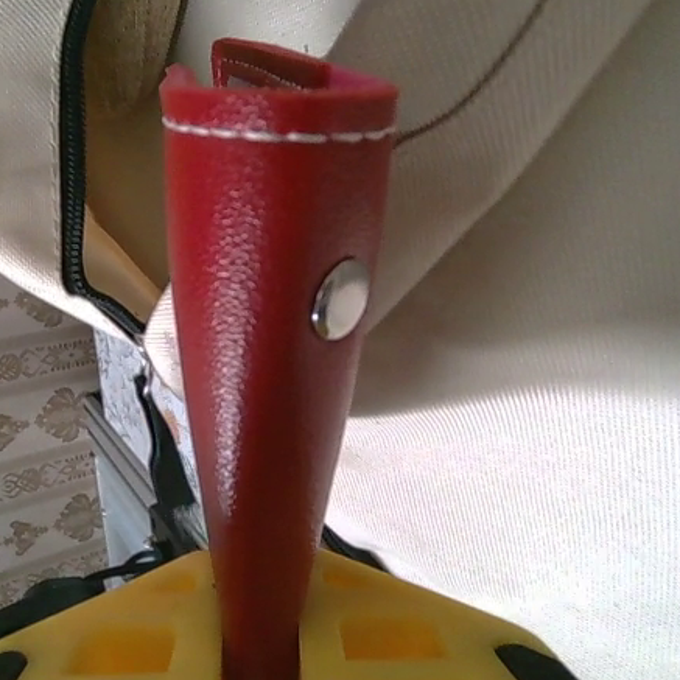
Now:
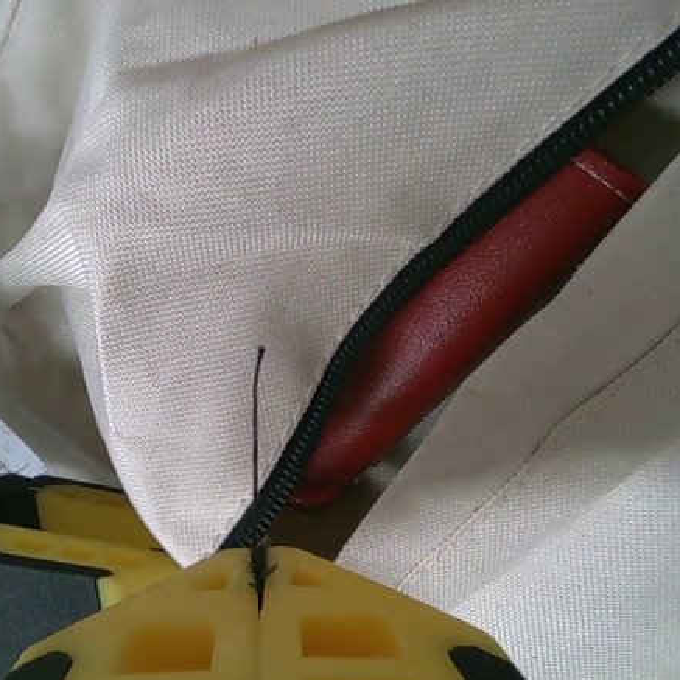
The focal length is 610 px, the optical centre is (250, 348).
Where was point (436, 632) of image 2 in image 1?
on the gripper
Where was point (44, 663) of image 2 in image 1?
on the gripper
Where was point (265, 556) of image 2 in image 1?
on the gripper
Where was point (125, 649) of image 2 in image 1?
on the gripper
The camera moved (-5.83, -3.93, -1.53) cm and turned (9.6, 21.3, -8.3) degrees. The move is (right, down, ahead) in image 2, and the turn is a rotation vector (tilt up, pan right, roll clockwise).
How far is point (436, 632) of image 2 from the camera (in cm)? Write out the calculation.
Match in image 1: it moves with the camera, so can't triangulate
Depth by eye ≈ 6.5 cm
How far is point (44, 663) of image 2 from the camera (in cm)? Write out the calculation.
Match in image 1: it moves with the camera, so can't triangulate
Depth by eye ≈ 6.1 cm
